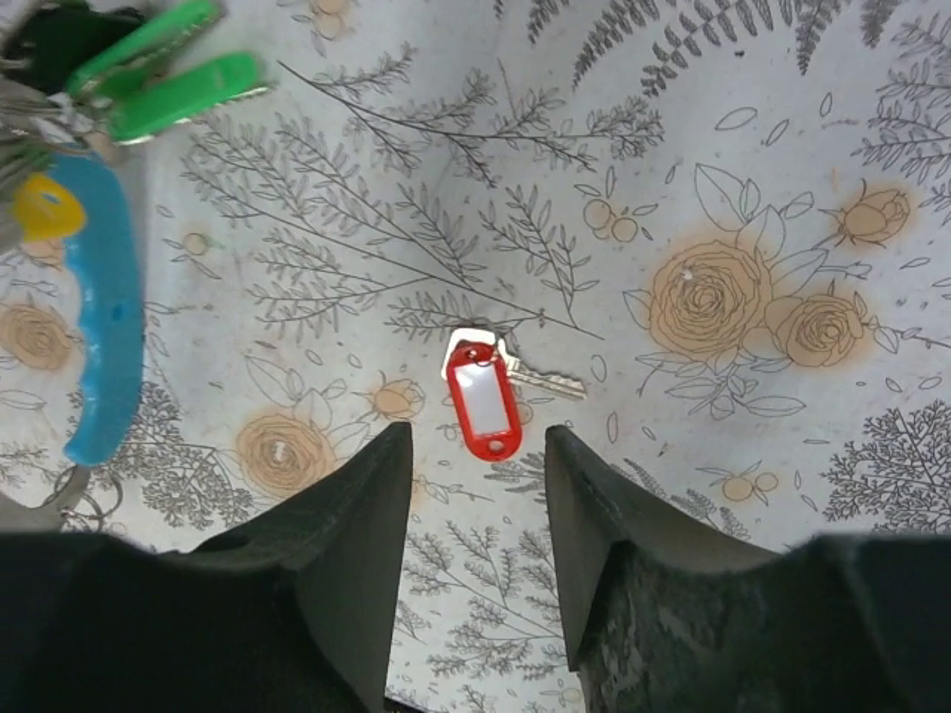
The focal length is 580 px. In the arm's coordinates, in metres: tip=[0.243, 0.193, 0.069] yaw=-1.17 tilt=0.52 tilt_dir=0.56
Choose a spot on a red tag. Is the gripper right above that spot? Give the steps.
Red tag: pixel (483, 400)
Going straight down, the gripper lands at: (496, 351)
Offset right in the picture ~ -0.005 m
Offset up in the picture ~ -0.019 m
Picture right, in the arm's axes = (cos(yaw), sin(yaw)) = (cos(-1.17), sin(-1.17)) = (0.390, -0.921)
Picture up, in the arm's axes = (-sin(yaw), cos(yaw)) = (0.921, 0.390)
Move = offset right * picture right + offset up * picture up = -0.005 * (0.390, -0.921) + (-0.019) * (0.921, 0.390) = (-0.019, -0.003) m
New position = tip + move = (0.243, 0.193) + (-0.019, -0.003) = (0.224, 0.190) m
Distance to move = sqrt((-0.019)**2 + (-0.003)**2) = 0.019 m
Lined up (within 0.02 m)? 0.019 < 0.02, so yes
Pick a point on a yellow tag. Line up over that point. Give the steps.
Yellow tag: pixel (42, 208)
Going straight down, the gripper lands at: (496, 351)
Offset right in the picture ~ -0.110 m
Offset up in the picture ~ 0.055 m
Picture right, in the arm's axes = (cos(yaw), sin(yaw)) = (cos(-1.17), sin(-1.17)) = (0.390, -0.921)
Picture up, in the arm's axes = (-sin(yaw), cos(yaw)) = (0.921, 0.390)
Move = offset right * picture right + offset up * picture up = -0.110 * (0.390, -0.921) + 0.055 * (0.921, 0.390) = (0.008, 0.123) m
New position = tip + move = (0.243, 0.193) + (0.008, 0.123) = (0.251, 0.316) m
Distance to move = sqrt(0.008**2 + 0.123**2) = 0.123 m
Already lined up (within 0.02 m)? 0.123 >= 0.02, so no
